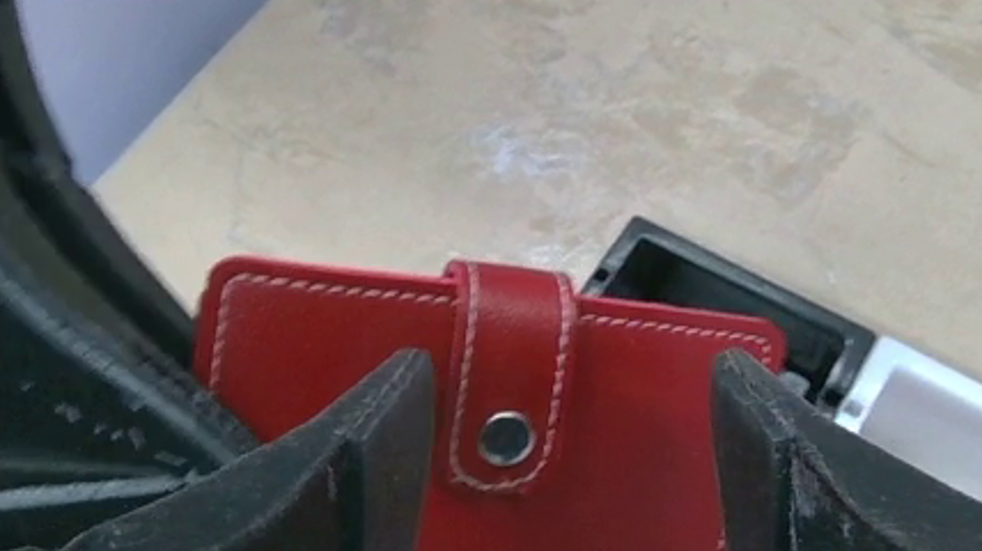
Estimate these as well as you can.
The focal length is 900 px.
how far r the fingers from the round metal snap at (505, 439)
A rough figure will do.
approx 0.02 m
